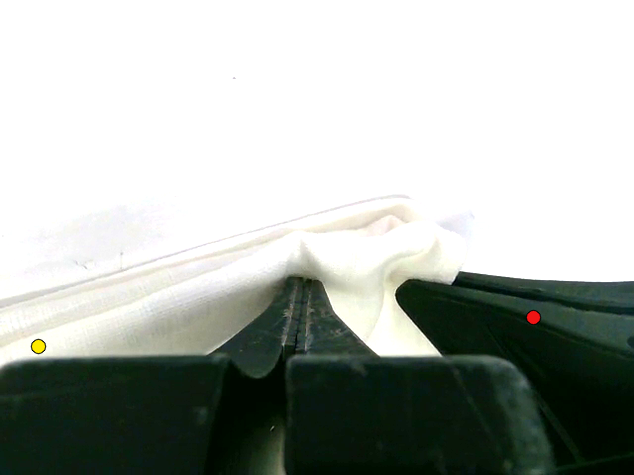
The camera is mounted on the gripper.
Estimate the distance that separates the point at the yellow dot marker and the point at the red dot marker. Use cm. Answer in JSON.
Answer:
{"result_cm": 14.9}
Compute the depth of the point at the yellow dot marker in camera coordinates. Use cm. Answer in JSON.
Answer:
{"result_cm": 10.8}
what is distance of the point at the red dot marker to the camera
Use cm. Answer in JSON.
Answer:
{"result_cm": 12.4}
